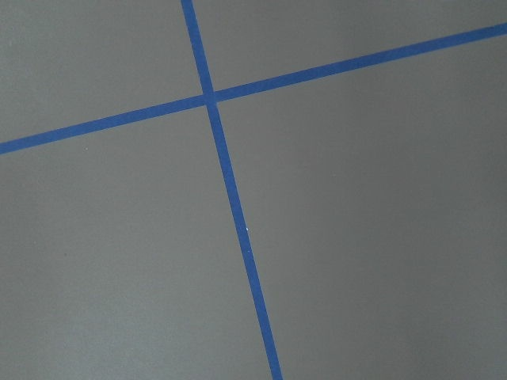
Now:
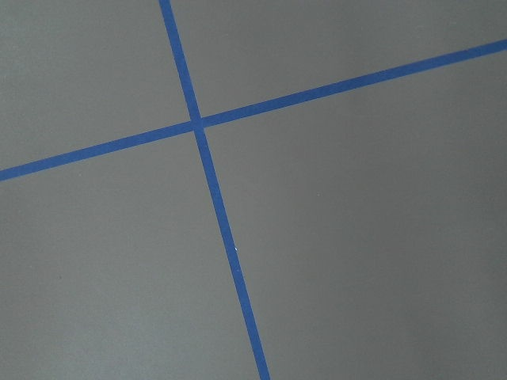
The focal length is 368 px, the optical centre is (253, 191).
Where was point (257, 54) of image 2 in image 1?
[273, 25]
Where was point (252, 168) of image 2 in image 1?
[265, 145]
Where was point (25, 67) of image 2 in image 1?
[31, 34]
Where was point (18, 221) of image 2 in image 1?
[21, 195]
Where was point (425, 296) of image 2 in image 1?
[439, 282]
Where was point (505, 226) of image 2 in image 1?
out of view
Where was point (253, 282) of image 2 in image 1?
[264, 263]
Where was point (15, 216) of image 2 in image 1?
[18, 190]
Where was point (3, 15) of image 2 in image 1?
out of view
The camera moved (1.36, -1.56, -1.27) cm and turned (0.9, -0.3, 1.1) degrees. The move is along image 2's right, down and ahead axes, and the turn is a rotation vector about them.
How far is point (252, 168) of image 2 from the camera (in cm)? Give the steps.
Same point in image 1: (265, 145)
Lens distortion: small
Without the rotation = (265, 145) rotated by (-0.9, 0.3, -1.1) degrees = (266, 151)
Disparity in y = 151 - 168 = -17 px
Pixels from centre = 151 - 191 = -40 px
Depth = (focal length * move down - pixels from centre * move ahead) / disparity = (368 * (-1.56) - (-40) * (-1.27)) / (-17) = (-574.08 - 50.8) / (-17) = -624.88 / (-17) = 36.8 cm
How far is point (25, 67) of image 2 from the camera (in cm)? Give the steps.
Same point in image 1: (31, 34)
Lens distortion: small
Without the rotation = (31, 34) rotated by (-0.9, 0.3, -1.1) degrees = (32, 45)
Disparity in y = 45 - 67 = -22 px
Pixels from centre = 45 - 191 = -146 px
Depth = (focal length * move down - pixels from centre * move ahead) / disparity = (368 * (-1.56) - (-146) * (-1.27)) / (-22) = (-574.08 - 185.42) / (-22) = -759.5 / (-22) = 34.5 cm
